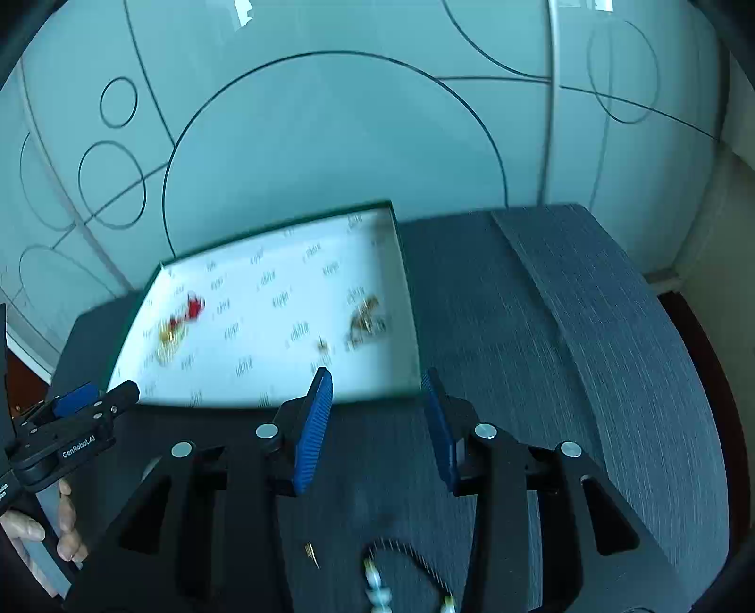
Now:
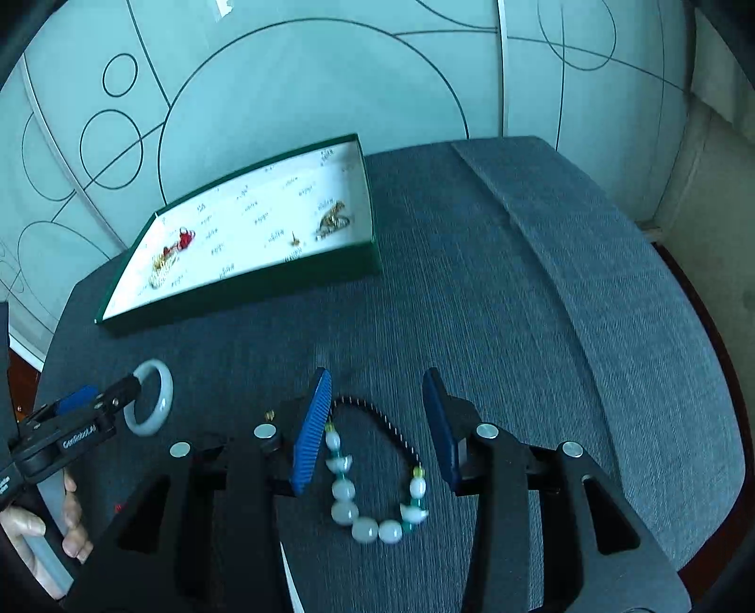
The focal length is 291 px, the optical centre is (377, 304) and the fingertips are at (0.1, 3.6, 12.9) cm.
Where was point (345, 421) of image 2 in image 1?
[385, 563]
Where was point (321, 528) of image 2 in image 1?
out of view
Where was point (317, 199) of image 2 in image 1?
[345, 285]
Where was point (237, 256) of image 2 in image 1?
[254, 349]
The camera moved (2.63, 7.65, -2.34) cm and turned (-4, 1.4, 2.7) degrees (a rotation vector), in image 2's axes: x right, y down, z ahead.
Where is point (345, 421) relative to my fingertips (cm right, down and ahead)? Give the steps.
Match in image 1: (385, 563)
Lens distortion: too large to triangulate
Estimated depth ≈ 15.5 cm
Right of the camera ≈ -1.8 cm
Down from the camera ≈ 6.7 cm
Offset = (right, down, depth) - fingertips = (-1.8, 6.7, 15.5) - (0.1, 3.6, 12.9) = (-1.9, 3.1, 2.6) cm
Between the fingers? no
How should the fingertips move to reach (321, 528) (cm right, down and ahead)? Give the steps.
Match in image 1: out of view, so can't triangulate
Estimated depth ≈ 11.9 cm
Right of the camera ≈ -3.0 cm
Down from the camera ≈ 12.0 cm
Offset = (right, down, depth) - fingertips = (-3.0, 12.0, 11.9) - (0.1, 3.6, 12.9) = (-3.1, 8.4, -1.0) cm
Between the fingers? no
